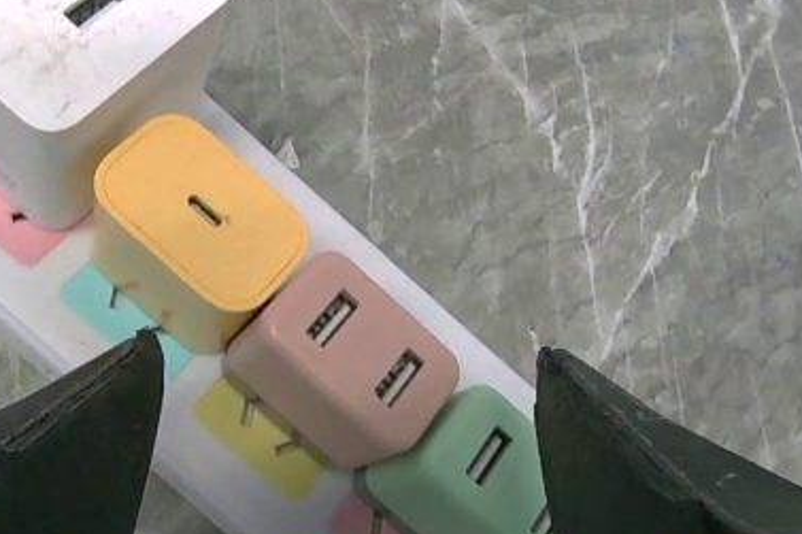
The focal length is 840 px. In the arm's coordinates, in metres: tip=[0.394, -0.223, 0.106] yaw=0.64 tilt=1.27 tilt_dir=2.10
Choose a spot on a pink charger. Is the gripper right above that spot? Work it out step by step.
Pink charger: at (343, 362)
Where the gripper would land: (323, 381)
Gap right in the image ~ 0.004 m
Gap up in the image ~ 0.005 m
Image right, in the arm's axes = (cos(yaw), sin(yaw)) = (cos(0.64), sin(0.64)) = (0.802, 0.597)
Image up, in the arm's axes = (-sin(yaw), cos(yaw)) = (-0.597, 0.802)
Move = gap right * image right + gap up * image up = 0.004 * (0.802, 0.597) + 0.005 * (-0.597, 0.802) = (0.000, 0.006) m
Target = tip + move = (0.394, -0.223) + (0.000, 0.006) = (0.394, -0.217) m
Length of the move = sqrt(0.000**2 + 0.006**2) = 0.006 m
Lined up (within 0.02 m)? 0.006 < 0.02, so yes
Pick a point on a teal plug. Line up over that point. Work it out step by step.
Teal plug: at (464, 490)
Where the gripper would land: (323, 381)
Gap right in the image ~ 0.029 m
Gap up in the image ~ -0.019 m
Image right, in the arm's axes = (cos(yaw), sin(yaw)) = (cos(0.64), sin(0.64)) = (0.802, 0.597)
Image up, in the arm's axes = (-sin(yaw), cos(yaw)) = (-0.597, 0.802)
Move = gap right * image right + gap up * image up = 0.029 * (0.802, 0.597) + (-0.019) * (-0.597, 0.802) = (0.035, 0.002) m
Target = tip + move = (0.394, -0.223) + (0.035, 0.002) = (0.429, -0.221) m
Length of the move = sqrt(0.035**2 + 0.002**2) = 0.035 m
Lined up to begin with (within 0.02 m)? 0.035 >= 0.02, so no
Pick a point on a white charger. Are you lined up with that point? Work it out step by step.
White charger: at (88, 39)
Where the gripper would land: (323, 381)
Gap right in the image ~ -0.052 m
Gap up in the image ~ 0.057 m
Image right, in the arm's axes = (cos(yaw), sin(yaw)) = (cos(0.64), sin(0.64)) = (0.802, 0.597)
Image up, in the arm's axes = (-sin(yaw), cos(yaw)) = (-0.597, 0.802)
Move = gap right * image right + gap up * image up = -0.052 * (0.802, 0.597) + 0.057 * (-0.597, 0.802) = (-0.076, 0.015) m
Target = tip + move = (0.394, -0.223) + (-0.076, 0.015) = (0.318, -0.208) m
Length of the move = sqrt((-0.076)**2 + 0.015**2) = 0.077 m
Lined up (within 0.02 m)? 0.077 >= 0.02, so no
